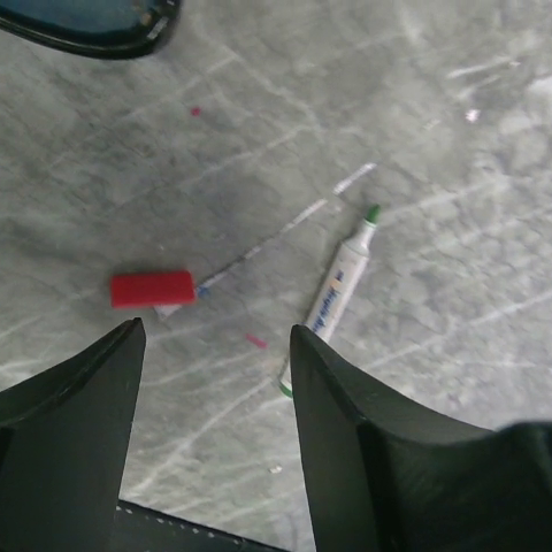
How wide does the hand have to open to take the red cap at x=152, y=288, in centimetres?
1.3 centimetres

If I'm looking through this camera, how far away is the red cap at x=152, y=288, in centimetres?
16.8 centimetres

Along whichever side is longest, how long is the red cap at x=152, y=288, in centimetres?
3.2 centimetres

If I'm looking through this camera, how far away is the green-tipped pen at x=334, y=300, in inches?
7.8 inches

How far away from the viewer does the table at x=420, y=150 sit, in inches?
6.8 inches

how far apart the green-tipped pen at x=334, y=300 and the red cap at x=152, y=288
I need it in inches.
3.2 inches

